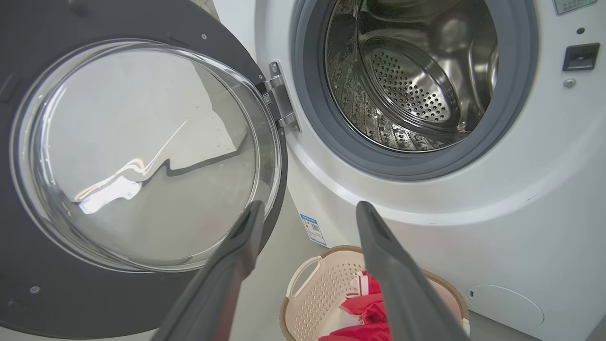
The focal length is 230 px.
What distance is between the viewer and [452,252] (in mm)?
350

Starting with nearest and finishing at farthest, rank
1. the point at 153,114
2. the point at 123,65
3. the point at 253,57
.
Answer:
the point at 123,65 → the point at 153,114 → the point at 253,57

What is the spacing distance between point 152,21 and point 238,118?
16.2 cm

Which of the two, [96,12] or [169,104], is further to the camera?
[169,104]

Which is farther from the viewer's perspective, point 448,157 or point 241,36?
point 241,36

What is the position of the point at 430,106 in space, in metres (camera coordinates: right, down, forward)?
(0.317, -0.168, 0.570)

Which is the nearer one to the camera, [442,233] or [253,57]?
[442,233]

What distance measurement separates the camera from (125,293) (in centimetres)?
24.8

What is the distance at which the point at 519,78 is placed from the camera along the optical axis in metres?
0.205

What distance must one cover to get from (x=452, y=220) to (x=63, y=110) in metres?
0.475

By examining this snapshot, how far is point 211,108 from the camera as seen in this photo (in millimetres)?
340

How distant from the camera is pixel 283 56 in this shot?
1.238ft

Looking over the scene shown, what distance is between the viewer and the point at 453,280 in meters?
0.378

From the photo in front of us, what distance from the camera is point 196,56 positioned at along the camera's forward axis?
0.976ft

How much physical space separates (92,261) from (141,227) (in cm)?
5.5

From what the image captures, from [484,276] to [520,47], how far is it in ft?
1.020

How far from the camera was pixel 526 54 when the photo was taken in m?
0.193

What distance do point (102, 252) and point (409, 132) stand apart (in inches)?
25.07

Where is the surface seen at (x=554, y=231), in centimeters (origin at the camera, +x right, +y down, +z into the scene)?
(27.4, 6.3, 24.0)

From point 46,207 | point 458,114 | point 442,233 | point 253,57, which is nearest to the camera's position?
point 46,207

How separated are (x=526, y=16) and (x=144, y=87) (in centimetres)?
38.3

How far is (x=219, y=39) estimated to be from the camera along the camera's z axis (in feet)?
1.063

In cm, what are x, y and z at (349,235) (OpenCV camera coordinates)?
(10.2, 13.8, 51.4)
